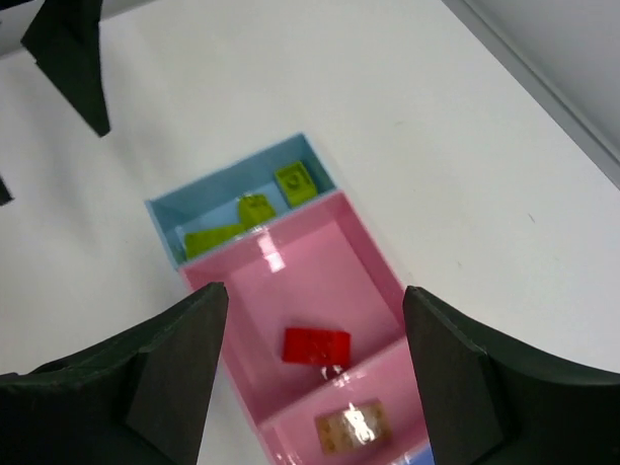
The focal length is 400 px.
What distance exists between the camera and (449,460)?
99 millimetres

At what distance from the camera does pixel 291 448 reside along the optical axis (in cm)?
35.9

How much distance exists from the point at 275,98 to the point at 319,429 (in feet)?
1.232

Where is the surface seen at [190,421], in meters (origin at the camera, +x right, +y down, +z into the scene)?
(-0.033, 0.053, 0.112)

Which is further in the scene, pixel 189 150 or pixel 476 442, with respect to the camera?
pixel 189 150

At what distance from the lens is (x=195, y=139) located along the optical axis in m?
0.475

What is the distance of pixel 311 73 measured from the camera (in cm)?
51.3

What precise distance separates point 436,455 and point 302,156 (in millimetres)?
355

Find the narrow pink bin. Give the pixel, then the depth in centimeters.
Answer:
(292, 436), 36.2 centimeters

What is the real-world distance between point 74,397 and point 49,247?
0.440 meters

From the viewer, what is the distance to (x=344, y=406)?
372mm

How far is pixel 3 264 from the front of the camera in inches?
16.47

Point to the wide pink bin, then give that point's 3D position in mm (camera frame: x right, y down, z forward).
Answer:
(322, 274), at (13, 44, 419)

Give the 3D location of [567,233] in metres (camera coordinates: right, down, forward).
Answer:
(0.293, 0.001, 0.443)

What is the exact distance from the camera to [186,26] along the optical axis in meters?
0.536

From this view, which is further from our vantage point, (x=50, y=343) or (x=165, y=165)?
(x=165, y=165)

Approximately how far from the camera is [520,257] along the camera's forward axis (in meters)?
0.431

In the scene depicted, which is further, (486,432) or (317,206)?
(317,206)

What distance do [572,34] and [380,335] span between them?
456 millimetres
